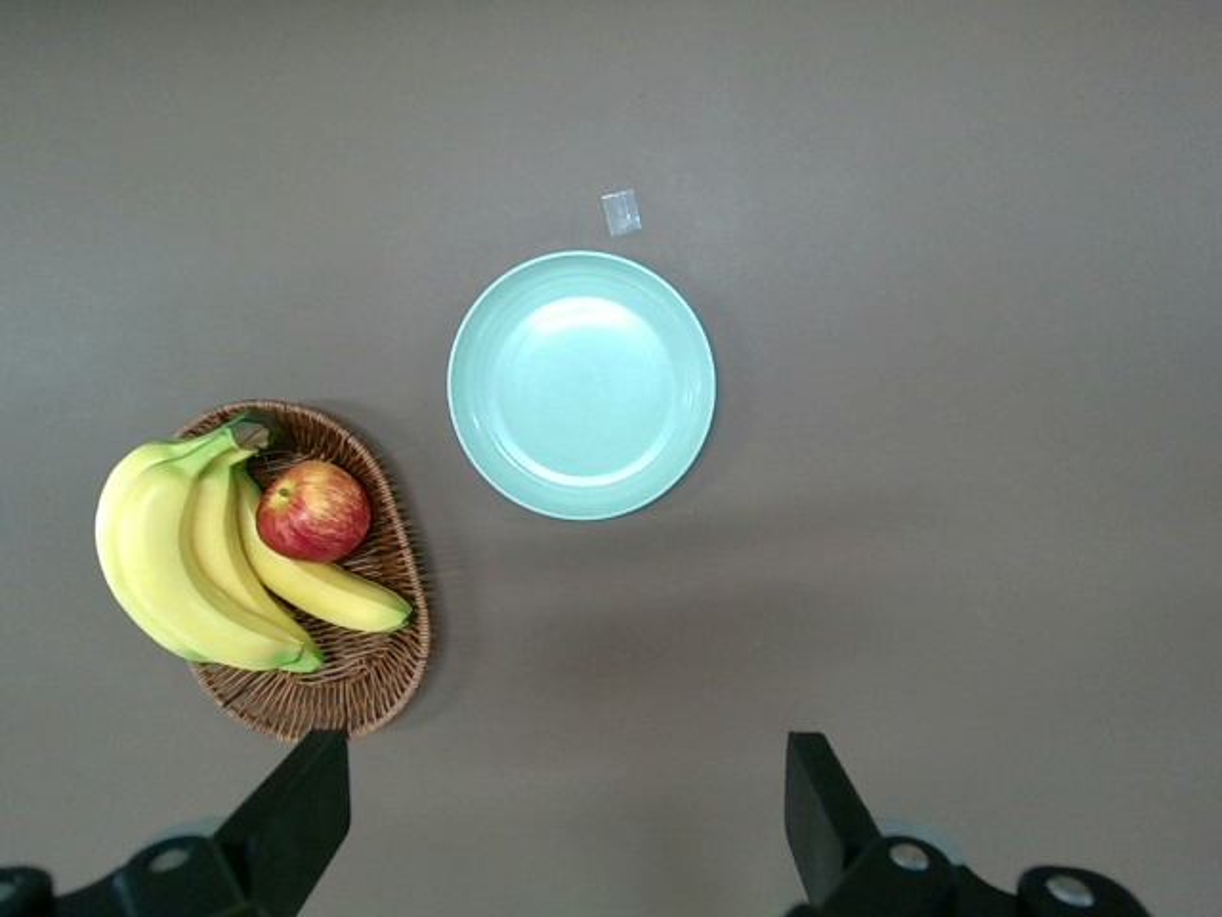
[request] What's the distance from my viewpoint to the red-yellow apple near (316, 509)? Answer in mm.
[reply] 517 mm.
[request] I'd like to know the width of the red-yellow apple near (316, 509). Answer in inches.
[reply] 3.0 in.
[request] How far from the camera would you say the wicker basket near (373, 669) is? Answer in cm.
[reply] 59.7 cm.
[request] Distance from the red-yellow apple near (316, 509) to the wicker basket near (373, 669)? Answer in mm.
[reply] 157 mm.
